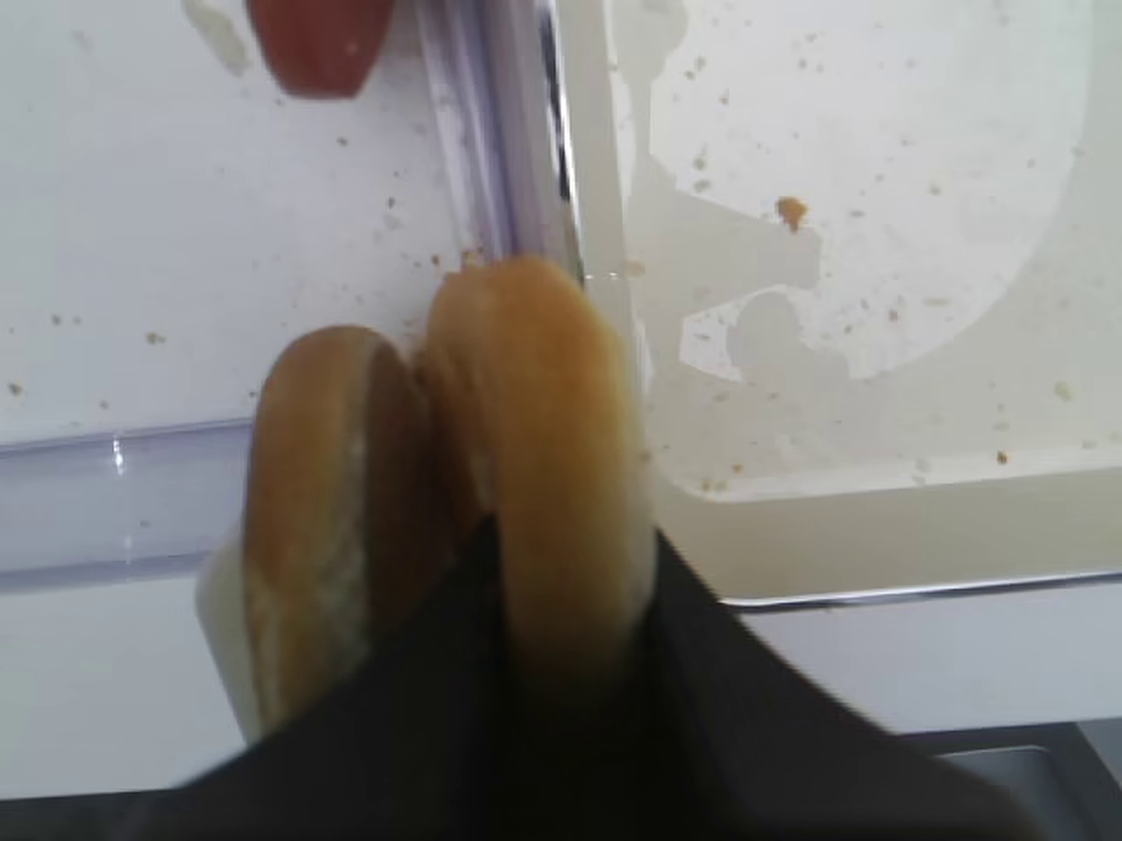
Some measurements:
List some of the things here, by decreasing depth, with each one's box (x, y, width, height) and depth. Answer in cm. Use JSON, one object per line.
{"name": "clear plastic tray", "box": [0, 0, 510, 590], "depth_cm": 16.8}
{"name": "clear plastic tray", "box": [559, 0, 563, 604], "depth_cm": 16.7}
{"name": "brown crumb", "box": [777, 196, 31, 37], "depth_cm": 16.3}
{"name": "red sausage", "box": [247, 0, 147, 98], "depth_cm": 11.2}

